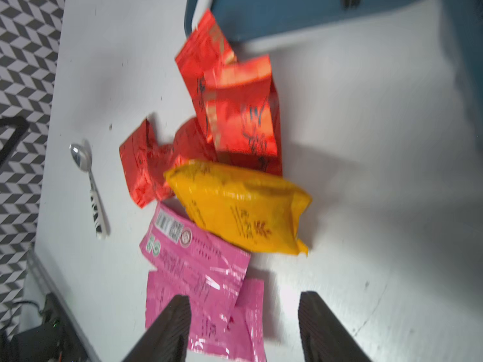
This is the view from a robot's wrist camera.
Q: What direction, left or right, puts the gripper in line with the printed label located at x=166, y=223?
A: left
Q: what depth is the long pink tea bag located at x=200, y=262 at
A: 7.5 in
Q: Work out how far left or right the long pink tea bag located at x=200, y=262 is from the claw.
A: 1.1 in left
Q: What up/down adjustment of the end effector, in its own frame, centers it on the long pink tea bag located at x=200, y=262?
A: 2.5 in down
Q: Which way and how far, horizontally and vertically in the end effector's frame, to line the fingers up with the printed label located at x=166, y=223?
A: 2.6 in left, then 2.0 in down
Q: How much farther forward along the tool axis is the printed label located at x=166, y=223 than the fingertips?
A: 4.5 in
